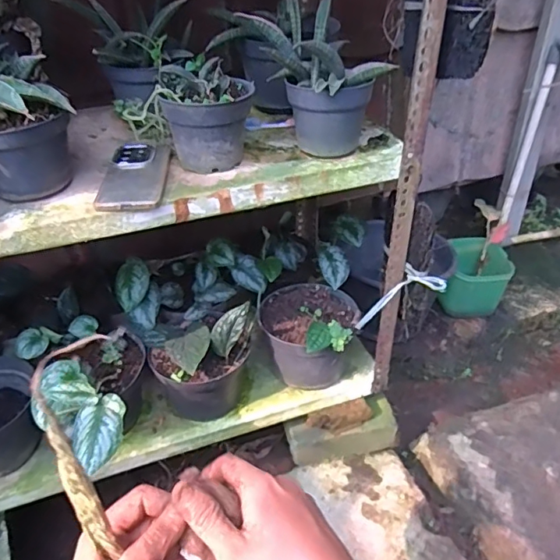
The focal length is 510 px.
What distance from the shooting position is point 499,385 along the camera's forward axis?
1356 mm

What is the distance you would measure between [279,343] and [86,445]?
0.349 m

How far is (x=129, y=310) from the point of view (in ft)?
2.896

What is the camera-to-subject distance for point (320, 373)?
90.9 centimetres

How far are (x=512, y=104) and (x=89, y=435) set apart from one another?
126.8cm

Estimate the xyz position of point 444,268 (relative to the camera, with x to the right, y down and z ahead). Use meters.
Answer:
(0.376, -0.028, 1.177)

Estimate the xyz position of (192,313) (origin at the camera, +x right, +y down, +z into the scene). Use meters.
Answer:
(-0.163, 0.060, 0.935)

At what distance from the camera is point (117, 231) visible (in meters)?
0.604

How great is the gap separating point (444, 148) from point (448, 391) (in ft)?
2.064

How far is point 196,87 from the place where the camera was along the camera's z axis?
64.3 cm

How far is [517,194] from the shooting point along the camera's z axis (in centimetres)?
138.6

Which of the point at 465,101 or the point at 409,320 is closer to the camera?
the point at 409,320

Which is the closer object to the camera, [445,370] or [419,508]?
[419,508]

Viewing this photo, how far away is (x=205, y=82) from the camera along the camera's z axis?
63.7 cm

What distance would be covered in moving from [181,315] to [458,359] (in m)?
0.738

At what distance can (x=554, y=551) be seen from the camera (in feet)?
2.899

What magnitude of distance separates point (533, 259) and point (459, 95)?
22.18 inches

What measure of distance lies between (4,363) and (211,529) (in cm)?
67.7

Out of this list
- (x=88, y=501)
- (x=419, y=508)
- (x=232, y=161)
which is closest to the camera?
(x=88, y=501)

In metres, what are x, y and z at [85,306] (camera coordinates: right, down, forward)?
(-0.397, 0.052, 1.021)

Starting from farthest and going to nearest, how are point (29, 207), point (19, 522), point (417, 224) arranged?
point (19, 522)
point (417, 224)
point (29, 207)

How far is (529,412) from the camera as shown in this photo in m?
1.111

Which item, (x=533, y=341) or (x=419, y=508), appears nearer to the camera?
(x=419, y=508)
